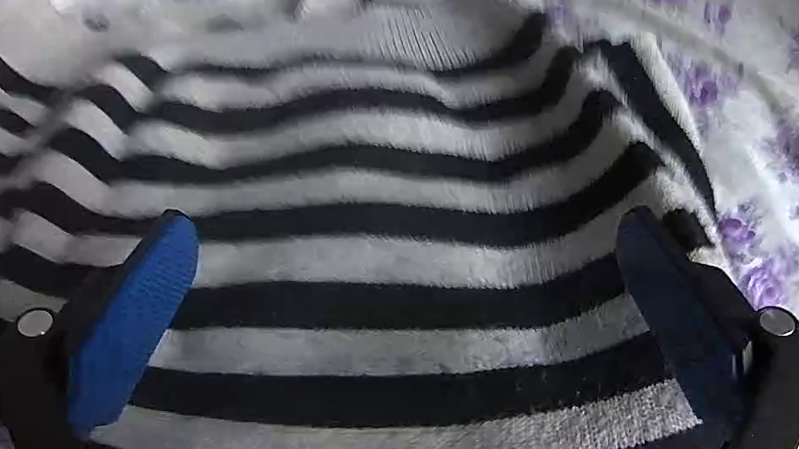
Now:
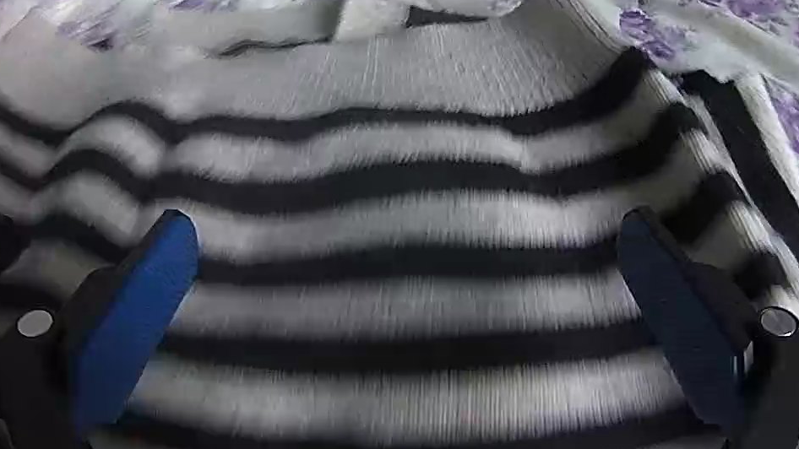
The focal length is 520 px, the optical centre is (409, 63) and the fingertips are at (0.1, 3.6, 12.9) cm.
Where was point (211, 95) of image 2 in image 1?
[195, 53]
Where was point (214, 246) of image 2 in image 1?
[193, 157]
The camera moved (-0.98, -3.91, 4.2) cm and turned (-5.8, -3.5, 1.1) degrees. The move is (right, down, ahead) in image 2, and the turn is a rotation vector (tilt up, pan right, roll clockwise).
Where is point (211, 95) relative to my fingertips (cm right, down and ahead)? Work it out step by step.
Same point in image 1: (195, 53)
Lens distortion: small
Without the rotation = (195, 53) rotated by (5.8, 3.5, -1.1) degrees = (229, 5)
Parallax in y = 5 - 95 = -90 px
Pixels from centre = 5 - 63 = -58 px
Depth = (focal length * move down - pixels from centre * move ahead) / parallax = (520 * (-3.91) - (-58) * 4.2) / (-90) = (-2033.2 - (-243.6)) / (-90) = -1789.6 / (-90) = 19.9 cm
Right of the camera ≈ -8.0 cm
Down from the camera ≈ 1.3 cm
From the fingertips = (right, down, depth) - fingertips = (-8.0, 1.3, 19.9) - (0.1, 3.6, 12.9) = (-8.1, -2.3, 7.0) cm
Between the fingers? no
